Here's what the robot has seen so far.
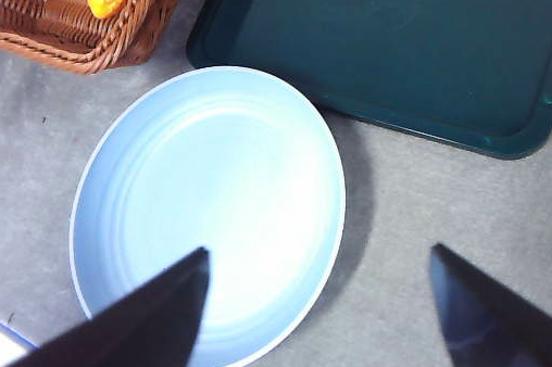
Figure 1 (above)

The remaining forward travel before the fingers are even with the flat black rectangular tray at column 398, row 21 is 23.6 cm.
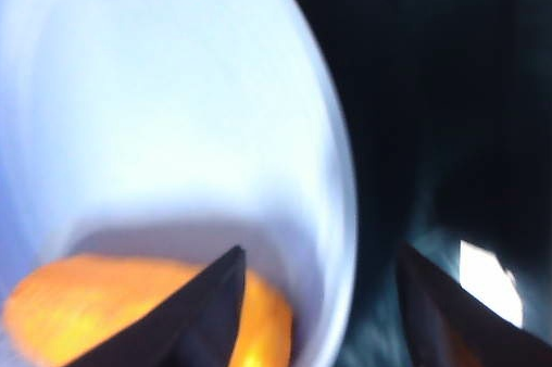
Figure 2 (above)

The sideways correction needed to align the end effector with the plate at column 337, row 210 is 0.4 cm right.
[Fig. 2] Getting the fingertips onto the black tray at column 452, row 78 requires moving 3.4 cm right, 4.1 cm up and 2.2 cm forward.
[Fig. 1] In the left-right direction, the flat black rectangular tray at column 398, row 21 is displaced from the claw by 5.3 cm right.
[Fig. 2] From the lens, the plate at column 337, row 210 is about 14.3 cm away.
